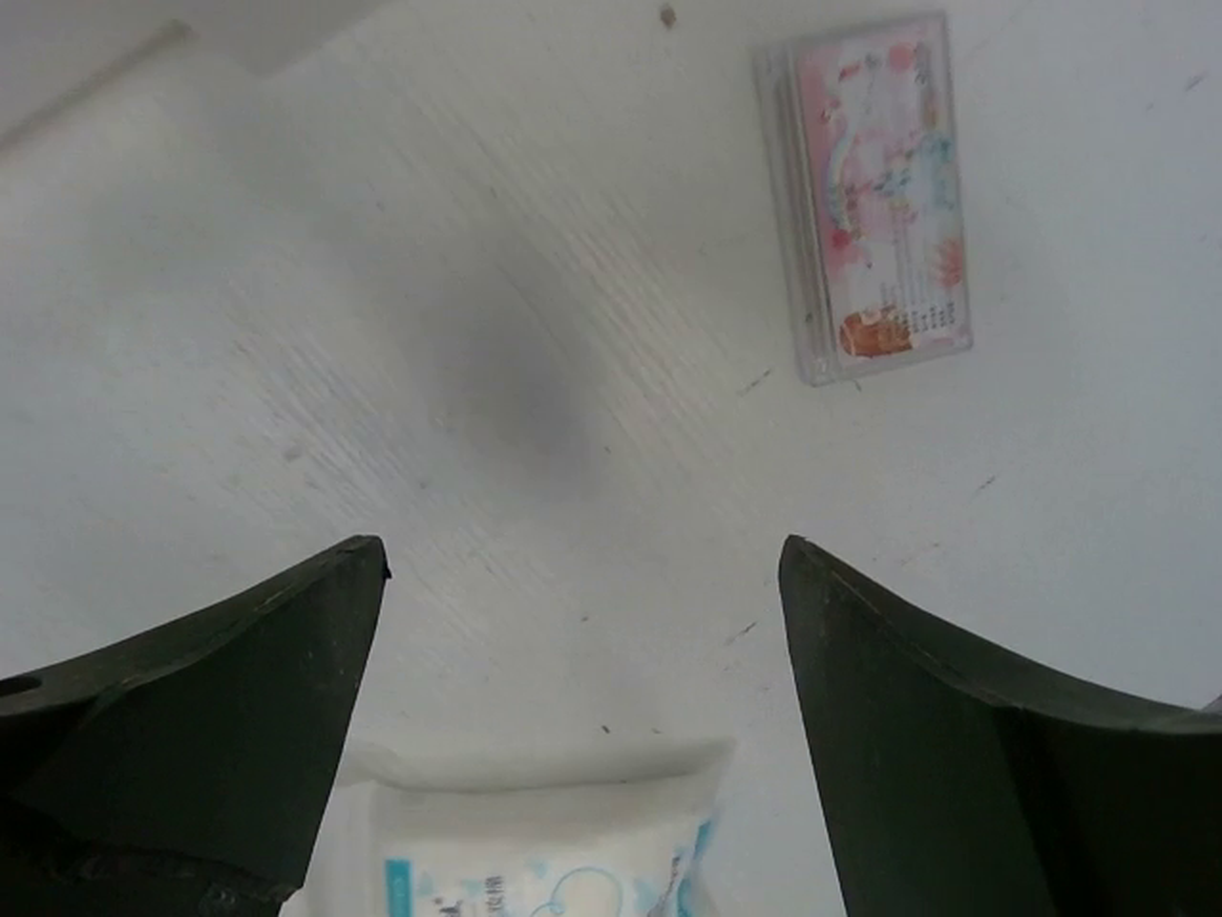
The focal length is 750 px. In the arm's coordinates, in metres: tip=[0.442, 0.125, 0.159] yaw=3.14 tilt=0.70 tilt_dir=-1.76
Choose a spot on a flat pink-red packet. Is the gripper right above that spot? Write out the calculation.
Flat pink-red packet: at (879, 191)
Spot straight below the gripper: (539, 442)
Error right in the picture ≈ 0.119 m
Error up in the picture ≈ 0.089 m
Picture right, in the arm's axes = (cos(yaw), sin(yaw)) = (cos(3.14), sin(3.14)) = (-1.000, 0.002)
Picture up, in the arm's axes = (-sin(yaw), cos(yaw)) = (-0.002, -1.000)
Move = error right * picture right + error up * picture up = 0.119 * (-1.000, 0.002) + 0.089 * (-0.002, -1.000) = (-0.119, -0.089) m
New position = tip + move = (0.442, 0.125) + (-0.119, -0.089) = (0.323, 0.036) m
Length of the move = sqrt((-0.119)^2 + (-0.089)^2) = 0.149 m
Lined up (within 0.02 m)? 0.149 >= 0.02, so no
